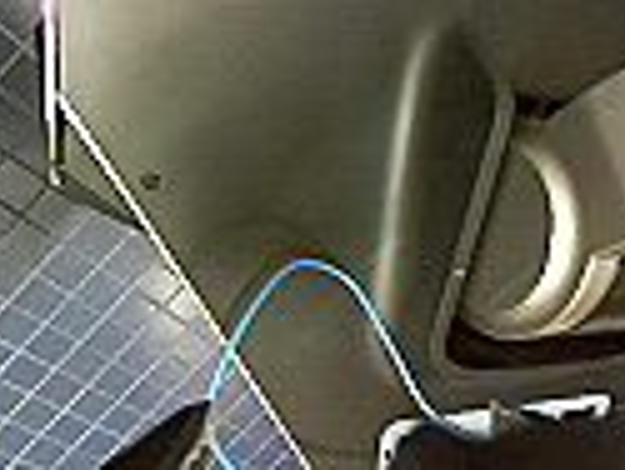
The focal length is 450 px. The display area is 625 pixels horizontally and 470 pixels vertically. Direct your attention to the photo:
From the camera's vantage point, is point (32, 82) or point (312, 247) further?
point (32, 82)

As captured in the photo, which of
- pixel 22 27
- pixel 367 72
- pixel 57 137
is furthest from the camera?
pixel 22 27

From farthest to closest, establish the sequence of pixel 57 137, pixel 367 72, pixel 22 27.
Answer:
pixel 22 27, pixel 367 72, pixel 57 137

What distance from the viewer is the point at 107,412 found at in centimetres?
62.6

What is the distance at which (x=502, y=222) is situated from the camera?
0.254 meters

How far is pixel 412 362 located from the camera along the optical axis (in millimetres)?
313

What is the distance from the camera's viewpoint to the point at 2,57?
0.434 metres

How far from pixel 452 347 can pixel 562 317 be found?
91 millimetres

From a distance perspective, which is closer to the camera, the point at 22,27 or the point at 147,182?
the point at 147,182

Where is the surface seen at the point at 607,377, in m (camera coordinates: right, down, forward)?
(0.253, 0.123, 0.404)

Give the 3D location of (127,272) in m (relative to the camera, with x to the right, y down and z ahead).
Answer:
(-0.240, 0.049, 0.562)

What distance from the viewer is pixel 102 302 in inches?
22.20

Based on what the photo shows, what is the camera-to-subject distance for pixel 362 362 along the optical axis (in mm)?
309

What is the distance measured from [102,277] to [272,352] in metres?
0.364

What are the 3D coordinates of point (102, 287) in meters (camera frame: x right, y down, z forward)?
(-0.272, 0.068, 0.557)

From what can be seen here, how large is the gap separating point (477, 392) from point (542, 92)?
228 mm

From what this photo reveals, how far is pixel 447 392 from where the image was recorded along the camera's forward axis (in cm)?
34.2

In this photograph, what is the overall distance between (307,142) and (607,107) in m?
0.142

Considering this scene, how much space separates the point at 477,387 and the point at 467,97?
22.0cm

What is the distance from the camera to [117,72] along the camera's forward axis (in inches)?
8.37

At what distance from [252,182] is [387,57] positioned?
10.4cm

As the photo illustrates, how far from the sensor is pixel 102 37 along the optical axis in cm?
20.7
